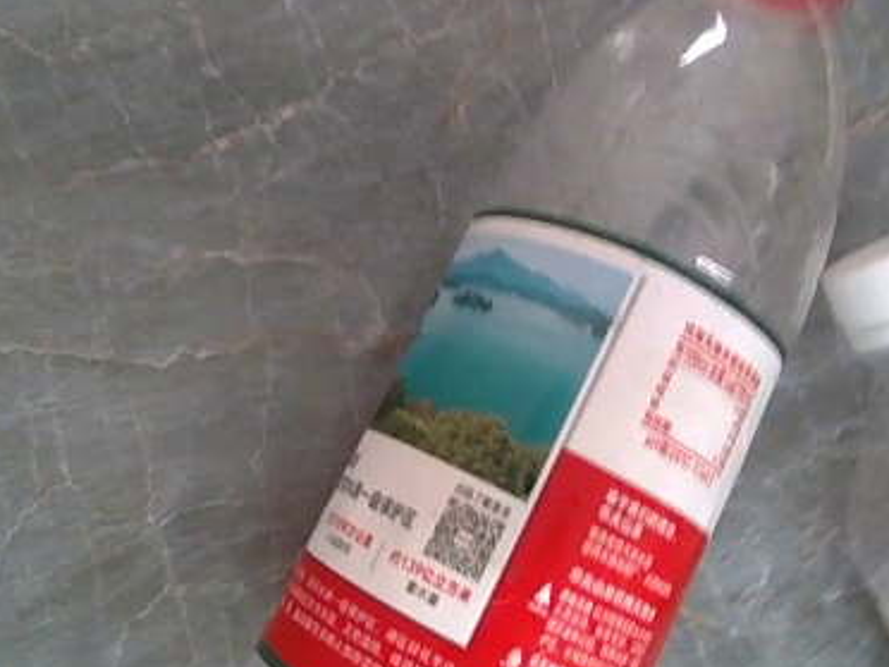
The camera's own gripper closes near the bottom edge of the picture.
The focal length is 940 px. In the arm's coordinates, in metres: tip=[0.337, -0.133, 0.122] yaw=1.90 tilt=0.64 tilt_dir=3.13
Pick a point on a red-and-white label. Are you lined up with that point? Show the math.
Red-and-white label: pixel (486, 589)
Where the gripper would land, going straight down: (347, 567)
Gap right in the image ≈ 0.020 m
Gap up in the image ≈ -0.003 m
Image right, in the arm's axes = (cos(yaw), sin(yaw)) = (cos(1.90), sin(1.90)) = (-0.323, 0.946)
Image up, in the arm's axes = (-sin(yaw), cos(yaw)) = (-0.946, -0.323)
Move = gap right · image right + gap up · image up = 0.020 · (-0.323, 0.946) + (-0.003) · (-0.946, -0.323) = (-0.004, 0.020) m
Goal = tip + move = (0.337, -0.133) + (-0.004, 0.020) = (0.333, -0.113) m
Length of the move = √((-0.004)² + 0.020²) = 0.02040 m
Lined up (within 0.02 m)? 0.02040 ≥ 0.02, so no
